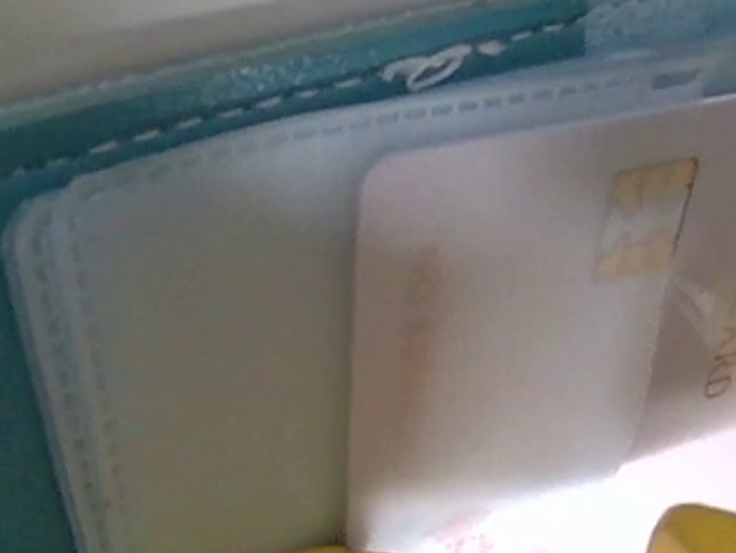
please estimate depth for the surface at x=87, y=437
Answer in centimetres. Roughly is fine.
7
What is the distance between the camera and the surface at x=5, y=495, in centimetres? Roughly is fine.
7
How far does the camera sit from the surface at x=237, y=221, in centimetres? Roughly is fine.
6
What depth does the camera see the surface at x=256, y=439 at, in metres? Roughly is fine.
0.08
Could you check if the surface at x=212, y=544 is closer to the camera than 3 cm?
No.
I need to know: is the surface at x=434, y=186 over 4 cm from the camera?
Yes.
